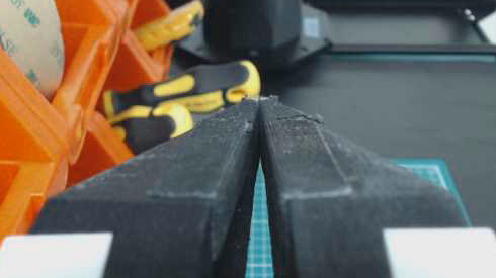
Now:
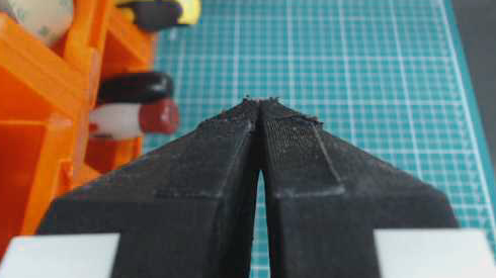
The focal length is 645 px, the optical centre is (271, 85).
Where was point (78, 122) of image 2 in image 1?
[55, 164]
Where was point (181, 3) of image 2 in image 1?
[174, 118]
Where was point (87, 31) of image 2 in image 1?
[75, 92]
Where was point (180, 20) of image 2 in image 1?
[172, 137]
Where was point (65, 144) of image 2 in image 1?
[38, 182]
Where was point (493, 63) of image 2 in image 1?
out of view
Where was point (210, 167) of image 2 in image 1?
on the gripper
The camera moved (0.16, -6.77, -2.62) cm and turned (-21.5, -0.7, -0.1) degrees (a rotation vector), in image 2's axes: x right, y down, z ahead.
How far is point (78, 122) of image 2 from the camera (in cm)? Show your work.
Match in image 1: (55, 164)
Lens distortion: small
Corrected for the turn = (55, 164) rotated by (21.5, 0.7, 0.1) degrees = (59, -82)
Disparity in y = -82 − 122 = -204 px
Pixels from centre = -82 − 85 = -167 px
Depth = (focal length × move down − pixels from centre × move ahead) / disparity = (645 × (-6.77) − (-167) × (-2.62)) / (-204) = (-4366.65 − 437.54) / (-204) = -4804.19 / (-204) = 23.5 cm
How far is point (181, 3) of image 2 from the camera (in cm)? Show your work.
Match in image 1: (174, 118)
Lens distortion: small
Corrected for the turn = (174, 118) rotated by (21.5, 0.7, 0.1) degrees = (177, -132)
Disparity in y = -132 − 3 = -135 px
Pixels from centre = -132 − 85 = -217 px
Depth = (focal length × move down − pixels from centre × move ahead) / disparity = (645 × (-6.77) − (-217) × (-2.62)) / (-135) = (-4366.65 − 568.54) / (-135) = -4935.19 / (-135) = 36.6 cm
